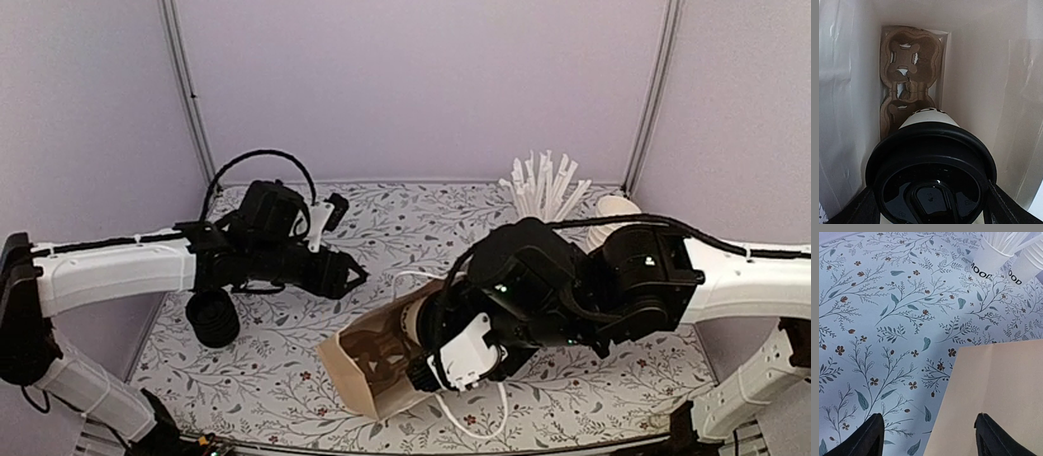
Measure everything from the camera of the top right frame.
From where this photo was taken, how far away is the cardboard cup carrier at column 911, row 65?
25.0 centimetres
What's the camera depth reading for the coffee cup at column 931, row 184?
7.9 centimetres
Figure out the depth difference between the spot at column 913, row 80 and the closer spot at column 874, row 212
17.5 centimetres
